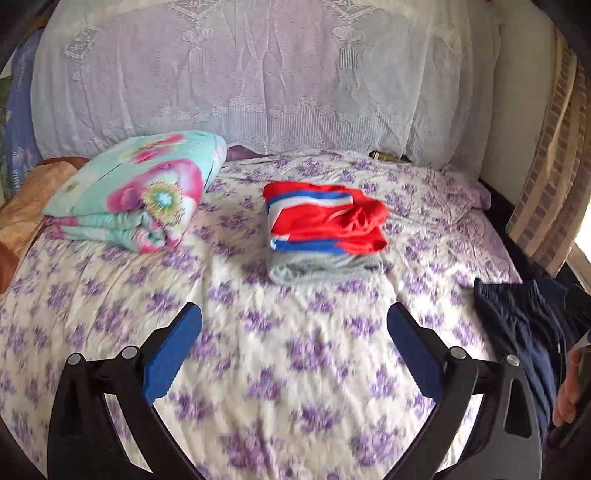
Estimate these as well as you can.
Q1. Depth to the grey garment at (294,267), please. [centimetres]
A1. Depth: 38.9 cm.

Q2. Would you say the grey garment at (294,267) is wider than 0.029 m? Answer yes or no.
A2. yes

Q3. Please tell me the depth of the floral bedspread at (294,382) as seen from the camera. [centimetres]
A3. 25.7 cm.

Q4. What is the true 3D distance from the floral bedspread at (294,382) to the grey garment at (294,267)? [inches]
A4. Estimated: 7.6 in.

